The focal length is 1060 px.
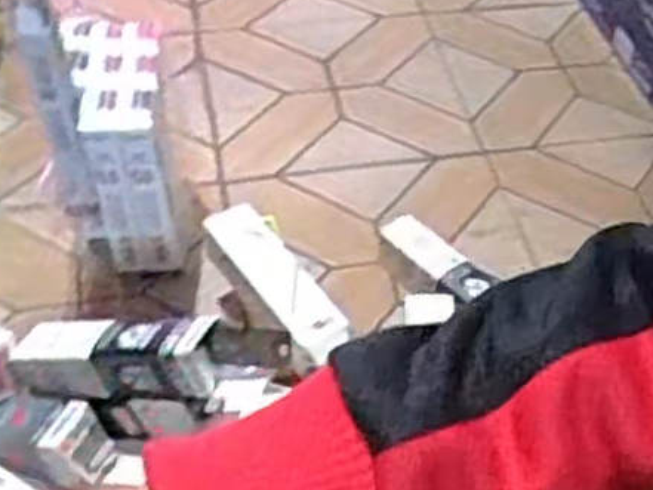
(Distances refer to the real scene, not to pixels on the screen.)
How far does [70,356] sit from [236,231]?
18.7cm

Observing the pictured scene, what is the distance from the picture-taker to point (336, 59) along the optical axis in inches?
50.94

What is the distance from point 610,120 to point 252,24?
47.4 cm

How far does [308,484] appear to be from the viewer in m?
0.310

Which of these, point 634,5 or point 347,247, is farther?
point 634,5

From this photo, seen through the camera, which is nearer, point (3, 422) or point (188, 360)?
point (188, 360)

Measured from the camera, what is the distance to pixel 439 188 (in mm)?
1103

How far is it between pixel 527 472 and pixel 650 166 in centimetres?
86.7

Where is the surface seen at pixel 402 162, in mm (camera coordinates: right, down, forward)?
(83, -91, 1158)

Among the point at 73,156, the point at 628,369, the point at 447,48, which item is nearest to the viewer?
the point at 628,369

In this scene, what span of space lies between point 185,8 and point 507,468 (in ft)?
3.708

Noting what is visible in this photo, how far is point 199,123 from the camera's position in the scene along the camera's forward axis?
3.830 ft

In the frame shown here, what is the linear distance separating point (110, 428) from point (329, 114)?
1.712ft

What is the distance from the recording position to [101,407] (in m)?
0.823

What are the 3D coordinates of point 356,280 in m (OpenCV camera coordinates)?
(0.029, 0.034, 1.022)

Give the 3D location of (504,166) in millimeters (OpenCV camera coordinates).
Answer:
(193, -85, 1135)

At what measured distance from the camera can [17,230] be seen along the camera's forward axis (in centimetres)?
107.4

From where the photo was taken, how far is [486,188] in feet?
3.621

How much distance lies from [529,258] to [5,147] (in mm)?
559

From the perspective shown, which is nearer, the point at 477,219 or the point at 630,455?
the point at 630,455

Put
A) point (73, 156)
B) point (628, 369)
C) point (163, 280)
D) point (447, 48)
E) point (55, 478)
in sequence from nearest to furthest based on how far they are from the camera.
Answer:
point (628, 369) → point (55, 478) → point (73, 156) → point (163, 280) → point (447, 48)

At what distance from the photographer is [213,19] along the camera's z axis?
1.348 metres

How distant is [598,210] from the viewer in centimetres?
108.3
